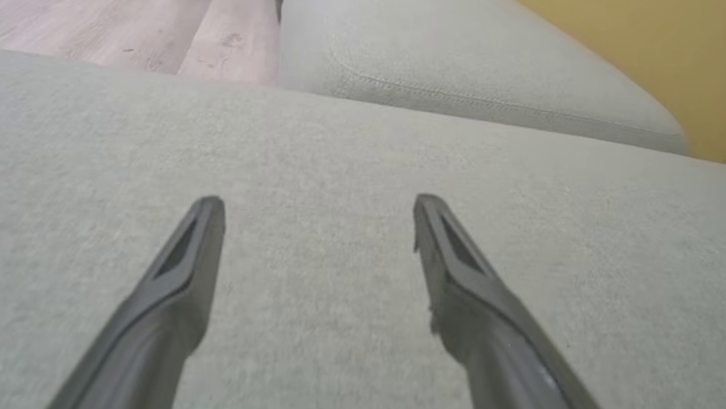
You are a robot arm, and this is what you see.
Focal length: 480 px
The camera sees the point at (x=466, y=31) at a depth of 71.9 centimeters.
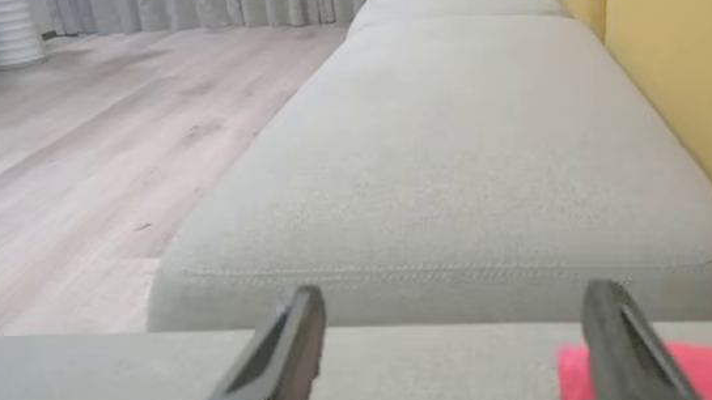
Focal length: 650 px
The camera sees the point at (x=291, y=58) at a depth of 290.7 centimeters.
